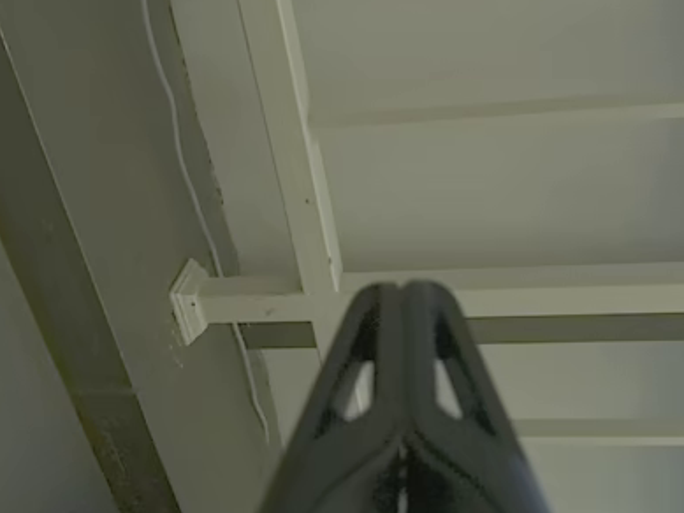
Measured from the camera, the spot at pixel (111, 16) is 33.0 inches away.
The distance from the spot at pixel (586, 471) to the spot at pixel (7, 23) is 38.9 inches.
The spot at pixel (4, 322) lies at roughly 30.4 inches from the camera.
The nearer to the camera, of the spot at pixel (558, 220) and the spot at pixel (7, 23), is the spot at pixel (7, 23).
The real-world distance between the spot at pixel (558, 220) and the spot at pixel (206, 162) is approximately 18.0 inches.
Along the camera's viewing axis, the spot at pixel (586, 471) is 49.4 inches out.
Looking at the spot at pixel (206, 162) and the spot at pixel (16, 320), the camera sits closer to the spot at pixel (16, 320).
